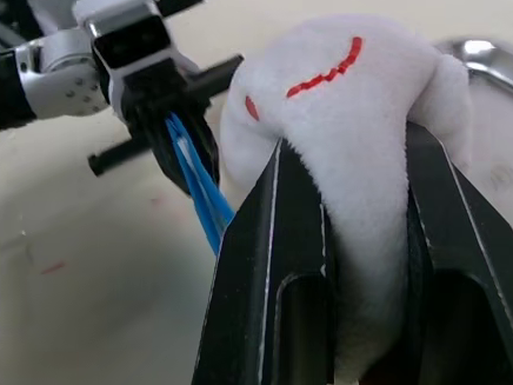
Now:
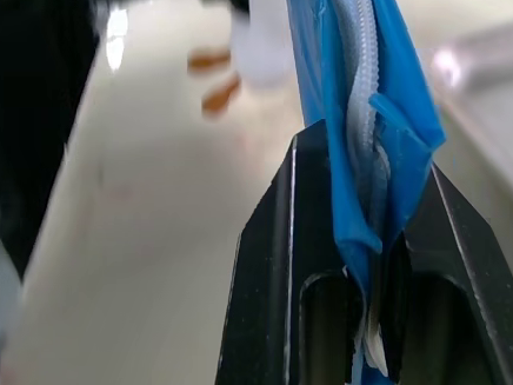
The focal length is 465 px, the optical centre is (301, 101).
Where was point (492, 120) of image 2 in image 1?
hidden
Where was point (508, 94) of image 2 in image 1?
hidden
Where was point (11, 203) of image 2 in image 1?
out of view
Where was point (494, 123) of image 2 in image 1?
hidden
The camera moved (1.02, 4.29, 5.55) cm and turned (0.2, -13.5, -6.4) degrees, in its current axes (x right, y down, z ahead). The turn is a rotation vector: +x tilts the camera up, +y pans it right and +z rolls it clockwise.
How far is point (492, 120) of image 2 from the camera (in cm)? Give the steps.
In image 1: hidden, so can't triangulate
Depth by eye ≈ 26.5 cm
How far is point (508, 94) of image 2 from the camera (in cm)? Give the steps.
In image 1: hidden, so can't triangulate
Depth by eye ≈ 28.8 cm
